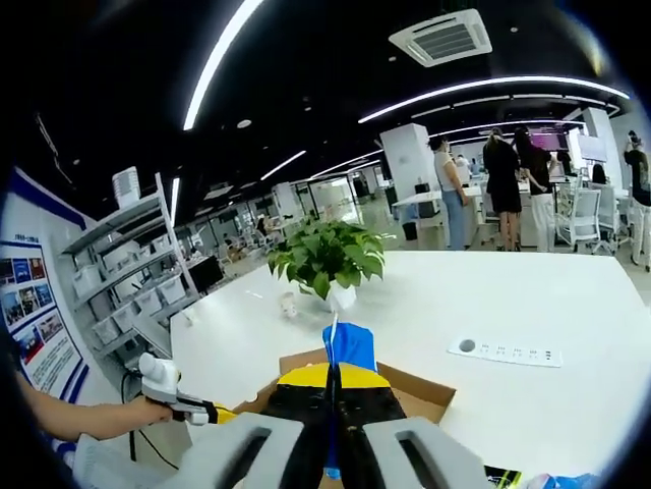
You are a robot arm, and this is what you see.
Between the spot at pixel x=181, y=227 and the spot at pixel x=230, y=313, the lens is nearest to the spot at pixel x=230, y=313.
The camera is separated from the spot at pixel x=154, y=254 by 59.1 inches.
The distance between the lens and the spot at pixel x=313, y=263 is 25.5 inches.
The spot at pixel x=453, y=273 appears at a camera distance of 29.0 inches.
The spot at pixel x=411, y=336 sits 20.2 inches from the camera.
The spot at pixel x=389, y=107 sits 128.3 inches from the camera.
